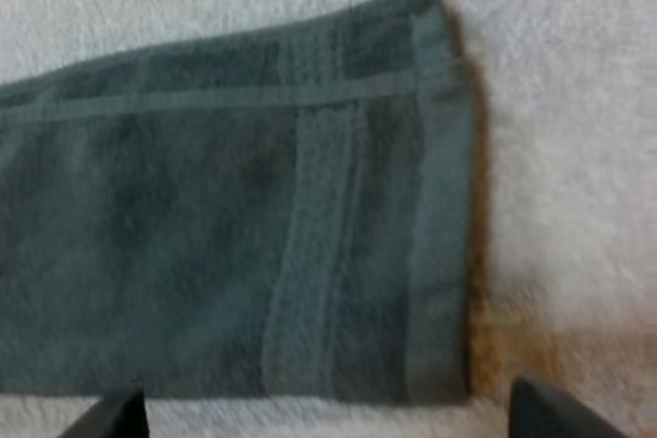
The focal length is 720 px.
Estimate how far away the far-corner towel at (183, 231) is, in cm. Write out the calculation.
Physical size ≈ 14.9 cm
Endpoints: (179, 396), (188, 42)
Apparent size = √((188 - 179)² + (396 - 42)²) = 354 px
Distance = focal length · physical size / apparent size = 720 · 14.9 / 354 = 30.3 cm
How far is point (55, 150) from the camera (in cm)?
32.9
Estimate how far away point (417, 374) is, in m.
0.240
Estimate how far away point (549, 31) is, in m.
0.242
